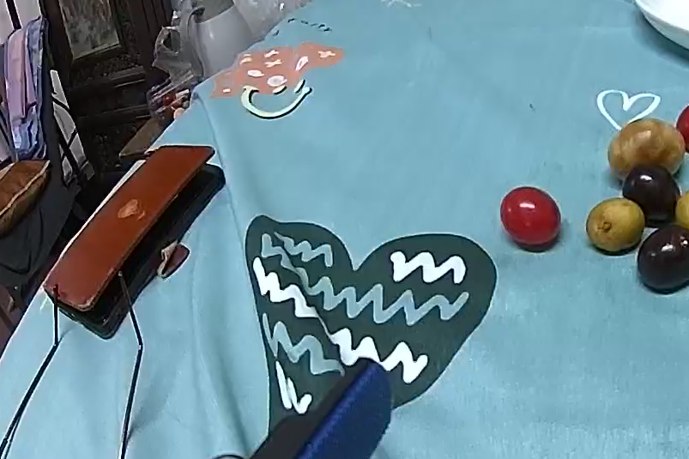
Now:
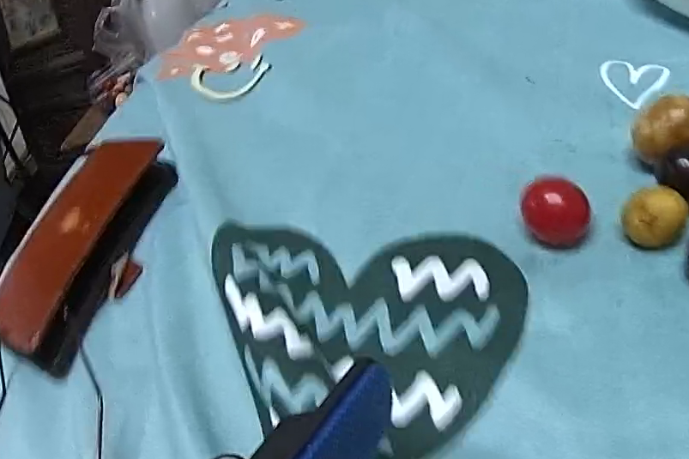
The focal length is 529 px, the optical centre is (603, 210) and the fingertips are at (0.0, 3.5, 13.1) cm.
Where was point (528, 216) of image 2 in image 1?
[506, 221]
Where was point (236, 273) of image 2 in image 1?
[263, 255]
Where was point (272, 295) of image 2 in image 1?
[290, 273]
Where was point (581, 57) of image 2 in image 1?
[580, 86]
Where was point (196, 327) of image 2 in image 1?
[227, 304]
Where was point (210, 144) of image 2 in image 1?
[253, 155]
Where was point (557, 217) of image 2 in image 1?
[530, 222]
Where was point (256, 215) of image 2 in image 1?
[287, 215]
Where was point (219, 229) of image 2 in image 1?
[253, 220]
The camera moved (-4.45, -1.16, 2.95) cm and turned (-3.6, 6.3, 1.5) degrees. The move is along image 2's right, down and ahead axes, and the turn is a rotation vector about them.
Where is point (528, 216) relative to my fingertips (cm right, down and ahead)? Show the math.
In image 1: (506, 221)
Lens distortion: small
With the camera's turn undone = (506, 221) rotated by (3.6, -6.3, -1.5) degrees = (444, 191)
Parallax in x = 444 − 528 = -84 px
Pixels from centre = 444 − 603 = -159 px
Depth = (focal length × move right − pixels from centre × move ahead) ÷ parallax = (529 × (-4.45) − (-159) × 2.95) ÷ (-84) = (-2354.05 − (-469.05)) ÷ (-84) = -1885 ÷ (-84) = 22.4 cm
Right of the camera = (x − centre x) × depth ÷ focal length = (528 − 603) × 22.4 ÷ 529 = -3.2 cm
Down from the camera = (y − centre y) × depth ÷ focal length = (216 − 210) × 22.4 ÷ 529 = 0.3 cm
Offset = (right, down, depth) − fingertips = (-3.2, 0.3, 22.4) − (0.0, 3.5, 13.1) = (-3.2, -3.2, 9.3) cm
Between the fingers? no
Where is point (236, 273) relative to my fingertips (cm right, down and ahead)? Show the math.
In image 1: (263, 255)
Lens distortion: significant, but it mostly cancels in the depth
With the camera's turn undone = (263, 255) rotated by (3.6, -6.3, -1.5) degrees = (177, 234)
Parallax in x = 177 − 236 = -59 px
Pixels from centre = 177 − 603 = -426 px
Depth = (focal length × move right − pixels from centre × move ahead) ÷ parallax = (529 × (-4.45) − (-426) × 2.95) ÷ (-59) = (-2354.05 − (-1256.7)) ÷ (-59) = -1097.35 ÷ (-59) = 18.6 cm
Right of the camera ≈ -15.8 cm
Down from the camera ≈ 2.7 cm
Offset = (right, down, depth) − fingertips = (-15.8, 2.7, 18.6) − (0.0, 3.5, 13.1) = (-15.8, -0.8, 5.5) cm
Between the fingers? no
